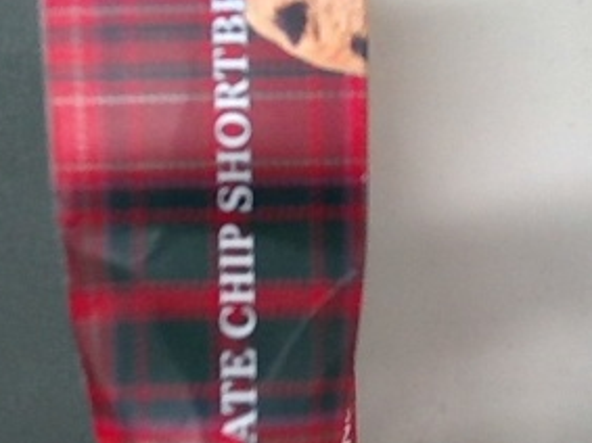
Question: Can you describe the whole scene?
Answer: A red and dark green plaid package of chocolate chip shortbread runs down the photo, with white lettering turned sideways and part of a cookie pictured near the top. To its right is a plain pale surface, and to its left is a plain dark grey-green area. The image is somewhat blurry.

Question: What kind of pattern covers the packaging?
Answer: It has a tartan plaid pattern.

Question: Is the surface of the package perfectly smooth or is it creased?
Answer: It is creased, with visible wrinkles in its lower part.

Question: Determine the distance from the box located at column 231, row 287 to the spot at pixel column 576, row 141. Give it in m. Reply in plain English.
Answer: The Euclidean distance from the box located at column 231, row 287 to the spot at pixel column 576, row 141 measures 0.100 metres.

